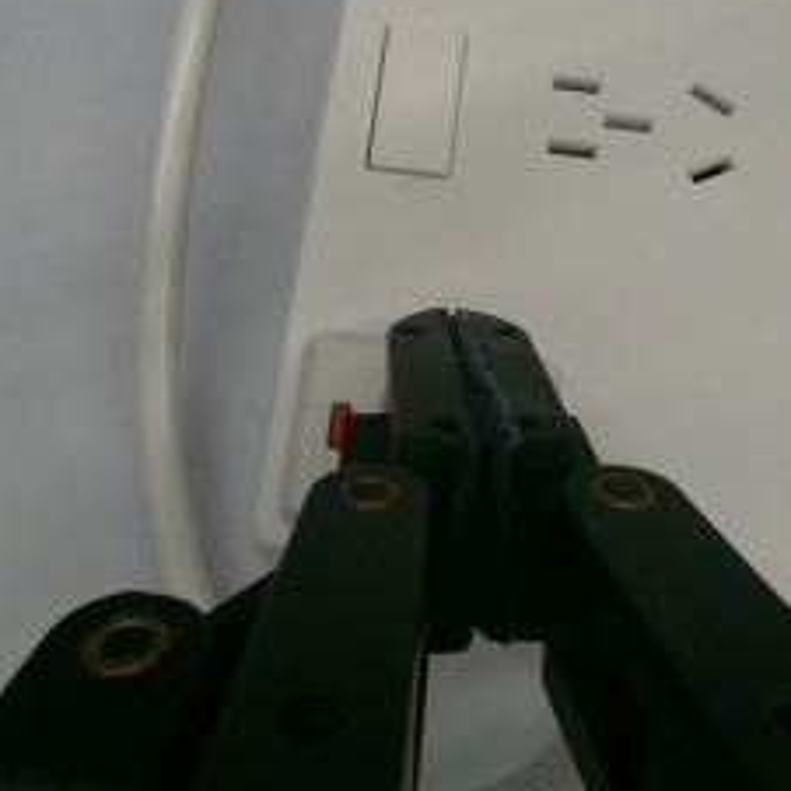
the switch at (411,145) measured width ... 13mm
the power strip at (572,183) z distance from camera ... 123mm
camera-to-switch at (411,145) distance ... 124mm
